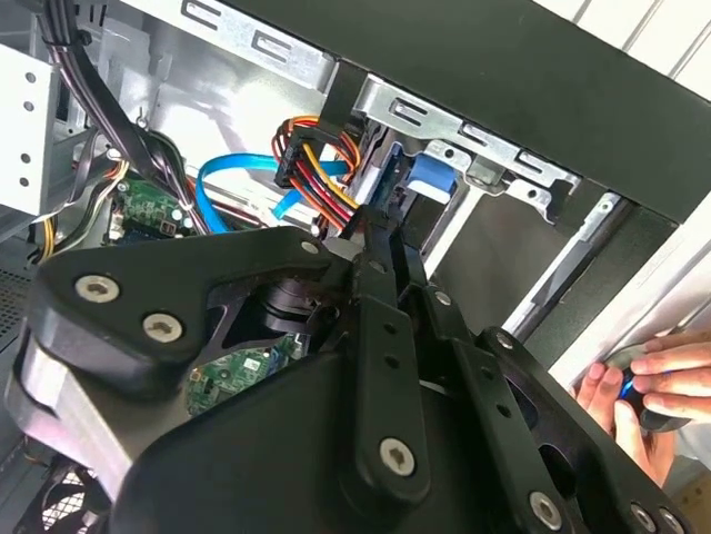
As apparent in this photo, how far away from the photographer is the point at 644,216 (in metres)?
0.152

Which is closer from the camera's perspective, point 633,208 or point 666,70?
point 633,208

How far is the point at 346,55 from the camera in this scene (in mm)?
132

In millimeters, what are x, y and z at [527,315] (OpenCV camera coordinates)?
(72, 21, 181)

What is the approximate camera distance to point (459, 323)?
4.62 inches

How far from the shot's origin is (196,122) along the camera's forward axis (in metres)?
0.312

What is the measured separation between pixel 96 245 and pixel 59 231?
0.089 feet

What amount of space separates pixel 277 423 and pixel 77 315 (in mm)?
33

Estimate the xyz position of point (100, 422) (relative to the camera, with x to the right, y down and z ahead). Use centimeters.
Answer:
(-3.6, 2.2, 6.2)

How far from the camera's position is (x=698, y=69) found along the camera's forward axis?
286 millimetres

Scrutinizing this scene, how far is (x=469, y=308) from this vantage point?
0.886ft

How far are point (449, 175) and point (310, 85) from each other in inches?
2.39

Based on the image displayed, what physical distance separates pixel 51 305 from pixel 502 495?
7.3cm

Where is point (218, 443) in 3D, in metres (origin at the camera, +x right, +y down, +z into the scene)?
(-0.019, 0.025, 0.061)

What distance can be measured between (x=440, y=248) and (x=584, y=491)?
0.359ft

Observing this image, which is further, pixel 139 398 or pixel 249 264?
pixel 249 264

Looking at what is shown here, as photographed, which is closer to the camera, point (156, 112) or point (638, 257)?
point (638, 257)

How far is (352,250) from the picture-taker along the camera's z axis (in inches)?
5.06

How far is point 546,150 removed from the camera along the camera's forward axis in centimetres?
14.3

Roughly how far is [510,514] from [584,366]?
1.336 feet

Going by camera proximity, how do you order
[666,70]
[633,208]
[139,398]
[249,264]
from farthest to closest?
[666,70]
[633,208]
[249,264]
[139,398]

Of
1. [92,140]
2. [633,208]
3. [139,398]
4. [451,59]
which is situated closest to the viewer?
[139,398]

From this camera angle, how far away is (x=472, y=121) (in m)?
0.141
